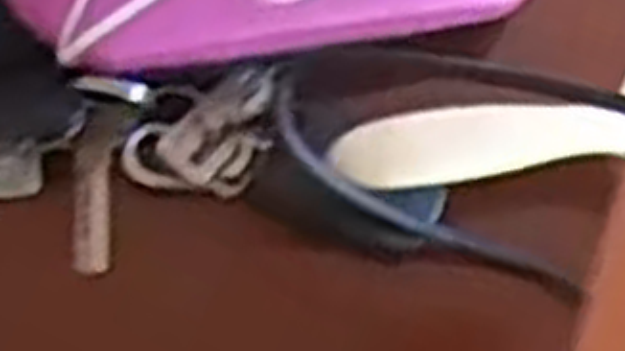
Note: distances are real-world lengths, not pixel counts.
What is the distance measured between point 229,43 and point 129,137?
0.140 ft

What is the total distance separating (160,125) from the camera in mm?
454

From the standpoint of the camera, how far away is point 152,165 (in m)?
0.452

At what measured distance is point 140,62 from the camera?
43.8 centimetres

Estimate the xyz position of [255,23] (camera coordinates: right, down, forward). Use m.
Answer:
(-0.016, -0.044, 0.440)

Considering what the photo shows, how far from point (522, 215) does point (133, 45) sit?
132mm

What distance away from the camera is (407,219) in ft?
1.469

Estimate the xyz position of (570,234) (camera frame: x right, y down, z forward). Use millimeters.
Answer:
(82, 19, 470)

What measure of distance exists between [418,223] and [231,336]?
20.9cm

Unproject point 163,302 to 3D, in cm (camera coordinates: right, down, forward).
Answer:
(-6.2, 5.3, 63.5)

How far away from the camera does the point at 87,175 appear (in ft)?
1.490

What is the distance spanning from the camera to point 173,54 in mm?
439

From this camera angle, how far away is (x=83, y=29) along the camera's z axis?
0.435m

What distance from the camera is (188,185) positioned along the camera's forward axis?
0.454 m

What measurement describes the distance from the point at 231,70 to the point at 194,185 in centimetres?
3.6

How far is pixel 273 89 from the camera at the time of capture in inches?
17.87

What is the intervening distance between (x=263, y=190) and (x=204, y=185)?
0.059ft

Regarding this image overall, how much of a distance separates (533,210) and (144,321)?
22.5 cm
